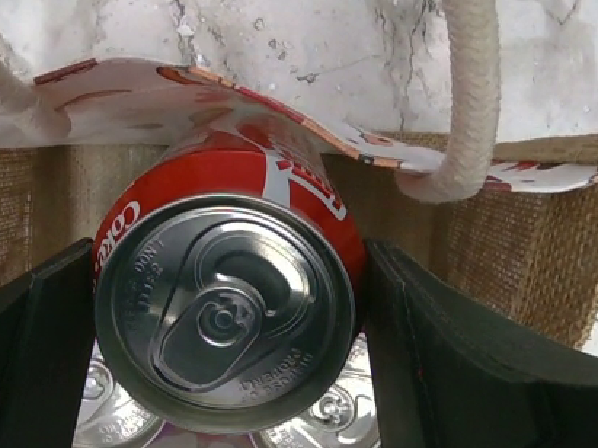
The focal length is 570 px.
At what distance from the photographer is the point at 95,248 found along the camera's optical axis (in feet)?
0.411

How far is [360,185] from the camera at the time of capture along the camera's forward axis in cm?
28.6

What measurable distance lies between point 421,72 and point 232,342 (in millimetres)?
210

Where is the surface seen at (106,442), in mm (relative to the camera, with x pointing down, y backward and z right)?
(70, -184, -62)

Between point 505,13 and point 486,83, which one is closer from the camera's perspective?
point 486,83

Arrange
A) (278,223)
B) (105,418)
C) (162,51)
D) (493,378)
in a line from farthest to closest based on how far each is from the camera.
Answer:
(162,51) → (105,418) → (278,223) → (493,378)

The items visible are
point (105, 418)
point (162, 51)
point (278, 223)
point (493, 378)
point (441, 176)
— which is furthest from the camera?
point (162, 51)

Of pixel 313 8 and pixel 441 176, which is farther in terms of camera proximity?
pixel 313 8

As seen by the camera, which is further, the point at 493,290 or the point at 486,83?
the point at 493,290

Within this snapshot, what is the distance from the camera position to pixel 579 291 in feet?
0.494

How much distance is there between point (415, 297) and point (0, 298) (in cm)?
7.4

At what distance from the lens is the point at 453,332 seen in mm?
89

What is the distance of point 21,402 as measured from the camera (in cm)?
9.2

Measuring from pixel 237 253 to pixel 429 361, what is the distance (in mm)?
43

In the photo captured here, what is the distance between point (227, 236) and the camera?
113 mm

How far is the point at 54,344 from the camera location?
0.107 metres

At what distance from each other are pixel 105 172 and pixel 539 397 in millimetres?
258

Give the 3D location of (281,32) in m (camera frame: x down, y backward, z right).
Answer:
(-0.096, -0.279, -0.009)

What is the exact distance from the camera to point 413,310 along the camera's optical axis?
10.1cm

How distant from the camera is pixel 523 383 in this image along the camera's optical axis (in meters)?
0.060

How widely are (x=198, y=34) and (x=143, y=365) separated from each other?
20.1 cm

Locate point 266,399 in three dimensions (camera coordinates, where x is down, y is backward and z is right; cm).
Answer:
(3.7, -12.3, -0.7)
